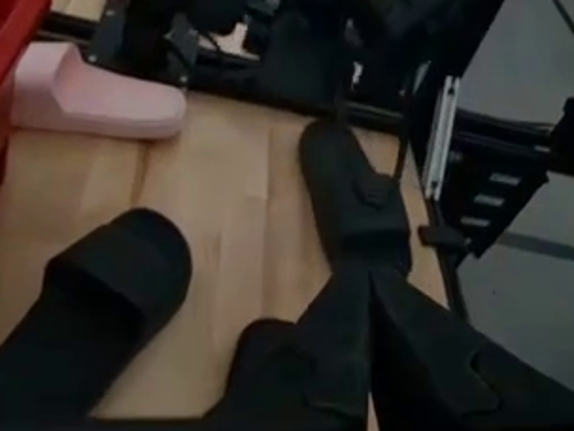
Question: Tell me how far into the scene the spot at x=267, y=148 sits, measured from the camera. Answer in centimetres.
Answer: 74.3 centimetres.

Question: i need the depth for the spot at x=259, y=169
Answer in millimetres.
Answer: 713 millimetres.

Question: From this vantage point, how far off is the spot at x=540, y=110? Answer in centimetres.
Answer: 298.2 centimetres.

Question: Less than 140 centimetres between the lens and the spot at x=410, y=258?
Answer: Yes.

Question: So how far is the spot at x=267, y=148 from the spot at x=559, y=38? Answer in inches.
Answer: 140.1 inches.

